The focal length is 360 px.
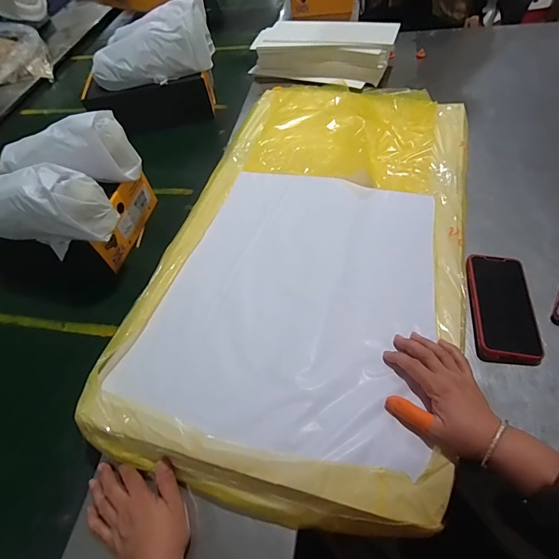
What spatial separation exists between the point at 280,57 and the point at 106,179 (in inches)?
23.78

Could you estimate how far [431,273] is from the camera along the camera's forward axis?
530mm

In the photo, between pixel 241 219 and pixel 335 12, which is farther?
pixel 335 12

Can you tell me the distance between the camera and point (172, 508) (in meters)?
0.407

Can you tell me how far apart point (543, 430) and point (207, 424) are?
0.416 metres

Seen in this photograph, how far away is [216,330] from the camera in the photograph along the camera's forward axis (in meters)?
0.509

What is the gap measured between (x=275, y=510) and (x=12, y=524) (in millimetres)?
345

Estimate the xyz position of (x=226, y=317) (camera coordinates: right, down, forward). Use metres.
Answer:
(-0.075, 0.055, 0.519)

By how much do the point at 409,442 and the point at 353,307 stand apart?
18.5cm

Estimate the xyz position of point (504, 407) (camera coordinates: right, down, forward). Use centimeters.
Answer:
(29.5, 16.8, 47.5)

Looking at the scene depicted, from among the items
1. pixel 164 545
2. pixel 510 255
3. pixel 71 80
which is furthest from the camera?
pixel 71 80

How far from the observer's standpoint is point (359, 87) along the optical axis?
933 millimetres

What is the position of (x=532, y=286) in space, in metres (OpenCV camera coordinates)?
(0.391, 0.011, 0.560)

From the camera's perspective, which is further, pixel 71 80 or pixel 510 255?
pixel 71 80

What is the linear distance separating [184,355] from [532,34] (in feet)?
4.143

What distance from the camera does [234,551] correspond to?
41.1cm

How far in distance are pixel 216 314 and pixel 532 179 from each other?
0.648 m

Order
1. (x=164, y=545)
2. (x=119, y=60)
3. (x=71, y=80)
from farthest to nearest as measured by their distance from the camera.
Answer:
1. (x=71, y=80)
2. (x=119, y=60)
3. (x=164, y=545)

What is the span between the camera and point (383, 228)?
57.8 centimetres

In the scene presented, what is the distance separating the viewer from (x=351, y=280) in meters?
0.540

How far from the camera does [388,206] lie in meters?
0.605

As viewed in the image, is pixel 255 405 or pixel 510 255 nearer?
pixel 255 405

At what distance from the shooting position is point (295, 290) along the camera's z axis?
539 millimetres
